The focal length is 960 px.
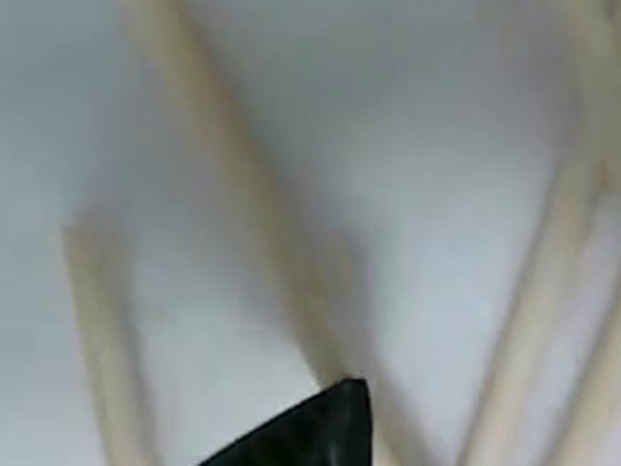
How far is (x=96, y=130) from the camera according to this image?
13.2 cm

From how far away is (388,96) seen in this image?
0.428 feet

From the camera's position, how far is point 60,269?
0.449ft

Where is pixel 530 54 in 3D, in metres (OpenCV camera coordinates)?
(0.030, -0.024, 0.129)

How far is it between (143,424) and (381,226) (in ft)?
0.150

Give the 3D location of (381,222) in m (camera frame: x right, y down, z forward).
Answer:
(0.010, -0.002, 0.135)

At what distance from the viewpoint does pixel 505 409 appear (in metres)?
0.143

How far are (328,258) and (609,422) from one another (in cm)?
5.0

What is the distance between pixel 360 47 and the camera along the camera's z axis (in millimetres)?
129

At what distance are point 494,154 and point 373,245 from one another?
0.021m

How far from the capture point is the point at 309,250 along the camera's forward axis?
136 mm

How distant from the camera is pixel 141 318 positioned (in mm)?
139

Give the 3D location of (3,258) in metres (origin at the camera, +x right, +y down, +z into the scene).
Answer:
(-0.042, 0.004, 0.136)

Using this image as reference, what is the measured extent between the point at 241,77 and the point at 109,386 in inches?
1.90

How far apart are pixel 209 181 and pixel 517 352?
2.01 inches

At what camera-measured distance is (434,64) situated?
129 mm

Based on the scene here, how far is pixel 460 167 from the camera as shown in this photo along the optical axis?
5.25 inches

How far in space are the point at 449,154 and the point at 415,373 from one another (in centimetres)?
3.3
